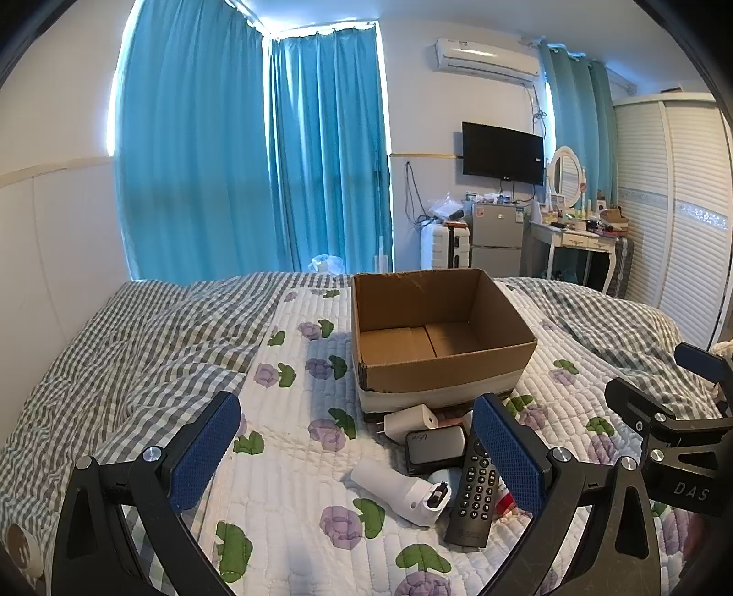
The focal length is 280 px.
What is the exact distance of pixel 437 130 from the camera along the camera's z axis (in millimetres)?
1776

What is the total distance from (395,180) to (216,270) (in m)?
1.473

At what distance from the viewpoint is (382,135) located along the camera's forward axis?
6.243ft

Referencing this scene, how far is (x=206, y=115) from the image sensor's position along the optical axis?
41.85 inches

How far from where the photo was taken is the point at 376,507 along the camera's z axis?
8.91 inches

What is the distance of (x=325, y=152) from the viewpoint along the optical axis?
6.570 ft

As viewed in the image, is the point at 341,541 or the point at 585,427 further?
the point at 585,427

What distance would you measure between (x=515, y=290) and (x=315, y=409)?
523mm

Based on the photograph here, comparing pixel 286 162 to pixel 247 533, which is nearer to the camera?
pixel 247 533

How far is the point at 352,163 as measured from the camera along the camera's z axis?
203.1 centimetres

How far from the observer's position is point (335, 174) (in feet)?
6.831

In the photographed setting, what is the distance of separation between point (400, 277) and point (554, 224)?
6.099 ft

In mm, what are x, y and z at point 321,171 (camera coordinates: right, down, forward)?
(-277, -1161, 2082)

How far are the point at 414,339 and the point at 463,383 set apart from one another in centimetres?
16.8

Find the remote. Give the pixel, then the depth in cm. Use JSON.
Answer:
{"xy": [474, 495], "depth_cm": 20.8}

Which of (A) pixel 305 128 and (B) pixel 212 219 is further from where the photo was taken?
(A) pixel 305 128

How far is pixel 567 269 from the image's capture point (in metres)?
1.907

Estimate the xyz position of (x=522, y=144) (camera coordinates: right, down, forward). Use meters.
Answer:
(1.325, -1.342, 1.640)
